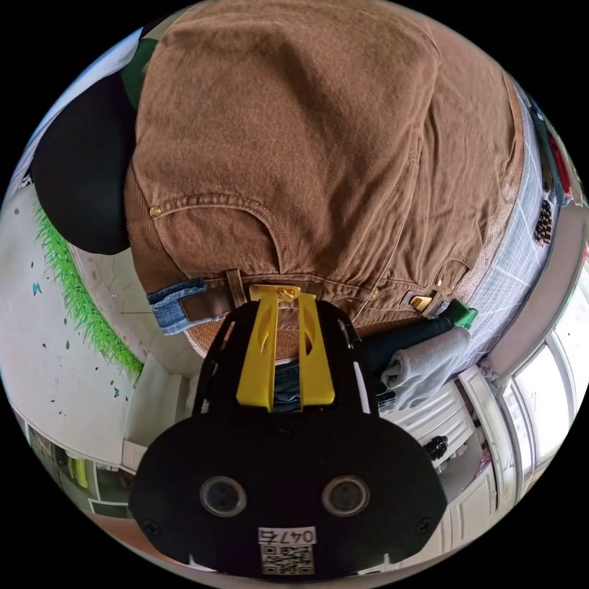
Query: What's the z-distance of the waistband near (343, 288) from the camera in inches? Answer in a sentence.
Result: The waistband near (343, 288) is at a depth of 10.4 in.
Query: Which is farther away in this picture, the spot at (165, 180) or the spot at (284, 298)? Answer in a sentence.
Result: Between the spot at (165, 180) and the spot at (284, 298), the one lying at greater depth is the spot at (284, 298).
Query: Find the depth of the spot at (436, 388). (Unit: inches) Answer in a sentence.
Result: The depth of the spot at (436, 388) is 17.3 in.
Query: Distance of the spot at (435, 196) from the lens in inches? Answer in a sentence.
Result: The spot at (435, 196) lies at roughly 7.7 in from the camera.
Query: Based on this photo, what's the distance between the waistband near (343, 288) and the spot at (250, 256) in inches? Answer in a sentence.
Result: In the real scene, the waistband near (343, 288) and the spot at (250, 256) are separated by 5.8 in, point to point.
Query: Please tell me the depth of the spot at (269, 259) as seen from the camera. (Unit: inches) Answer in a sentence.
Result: From the viewpoint of this photo, the spot at (269, 259) is 9.1 in away.
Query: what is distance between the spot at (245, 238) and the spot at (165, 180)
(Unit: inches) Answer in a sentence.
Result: The distance of the spot at (245, 238) from the spot at (165, 180) is about 4.9 in.
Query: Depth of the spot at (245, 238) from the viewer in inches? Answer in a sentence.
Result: From where the picture was taken, the spot at (245, 238) is about 8.1 in away.
